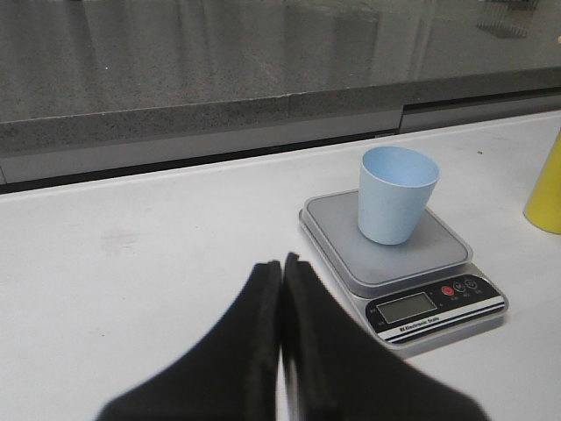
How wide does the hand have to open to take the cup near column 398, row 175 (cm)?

6.5 cm.

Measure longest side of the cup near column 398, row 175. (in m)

0.102 m.

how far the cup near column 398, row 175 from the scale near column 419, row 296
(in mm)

125 mm.

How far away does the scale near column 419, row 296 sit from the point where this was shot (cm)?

41.4 cm.

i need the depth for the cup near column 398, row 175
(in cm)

45.9 cm.

